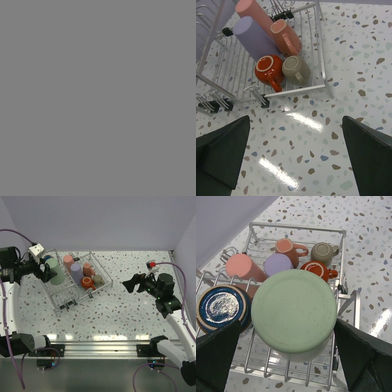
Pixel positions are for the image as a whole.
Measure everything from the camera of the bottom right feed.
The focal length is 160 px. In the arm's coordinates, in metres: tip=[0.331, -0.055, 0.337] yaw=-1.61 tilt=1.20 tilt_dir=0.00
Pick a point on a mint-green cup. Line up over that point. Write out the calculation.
Mint-green cup: at (293, 311)
Where the gripper would land: (287, 321)
Offset right in the image ≈ 0.009 m
Offset up in the image ≈ 0.000 m
Image right, in the arm's axes = (cos(yaw), sin(yaw)) = (cos(-1.61), sin(-1.61)) = (-0.039, -0.999)
Image up, in the arm's axes = (-sin(yaw), cos(yaw)) = (0.999, -0.039)
Move = offset right × image right + offset up × image up = 0.009 × (-0.039, -0.999) + 0.000 × (0.999, -0.039) = (0.000, -0.009) m
New position = tip + move = (0.331, -0.055) + (0.000, -0.009) = (0.331, -0.064) m
Distance to move = √(0.000² + (-0.009)²) = 0.009 m
Lined up already (within 0.02 m)? 0.009 < 0.02, so yes
